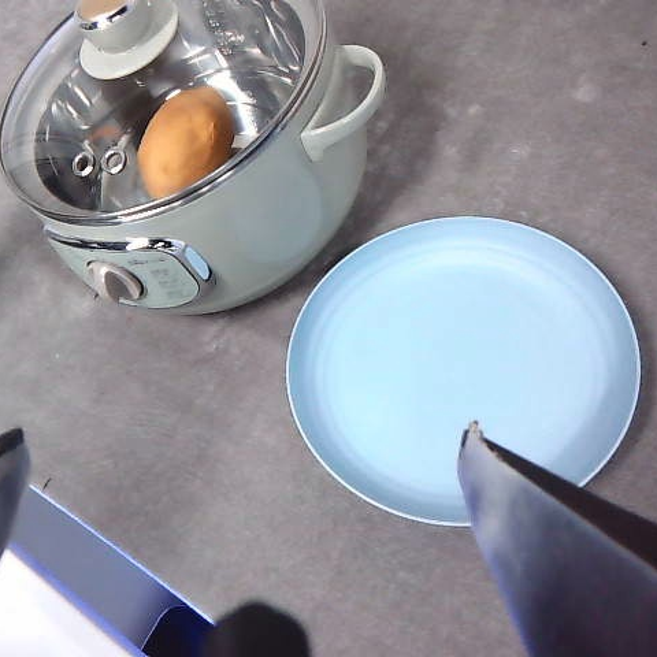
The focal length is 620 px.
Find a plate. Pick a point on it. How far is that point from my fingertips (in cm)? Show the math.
Where the fingertips would meet: pixel (245, 445), depth ≈ 13.4 cm
Plate: pixel (464, 362), depth ≈ 38.6 cm
Forward = object depth − fingertip depth = 38.6 − 13.4 = 25.2 cm
Right of the fingertips ≈ 13.6 cm
Down from the fingertips ≈ -0.4 cm
Straight-line distance = √(forward² + right² + down²) = √(25.2² + 13.6² + (-0.4)²) = 28.6 cm
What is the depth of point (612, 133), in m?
0.427
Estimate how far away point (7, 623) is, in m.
0.439
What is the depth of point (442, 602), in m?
0.336
